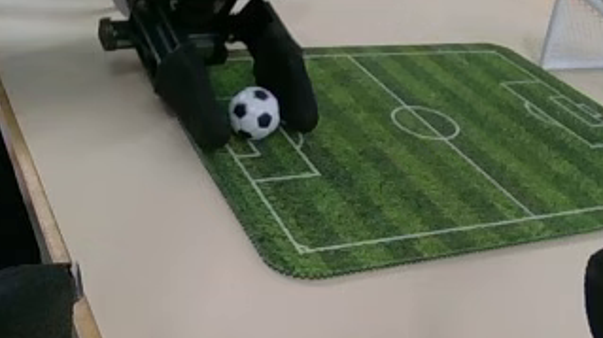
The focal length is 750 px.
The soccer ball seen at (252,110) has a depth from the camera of 33 cm.
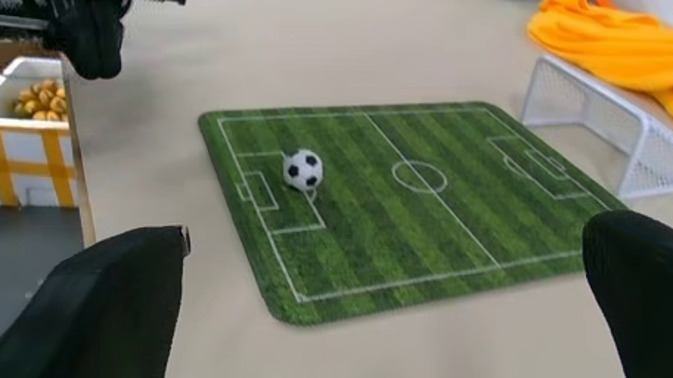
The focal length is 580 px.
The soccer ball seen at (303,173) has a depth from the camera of 33 cm.
